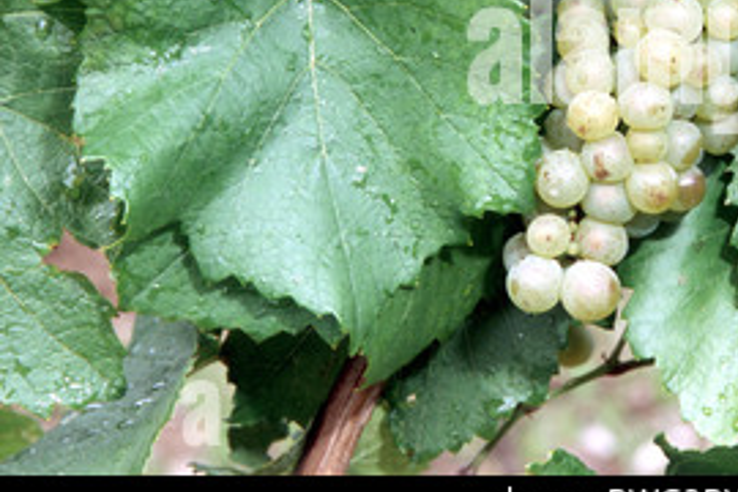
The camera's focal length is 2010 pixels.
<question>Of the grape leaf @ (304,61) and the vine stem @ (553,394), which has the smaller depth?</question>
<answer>The grape leaf, it seems.</answer>
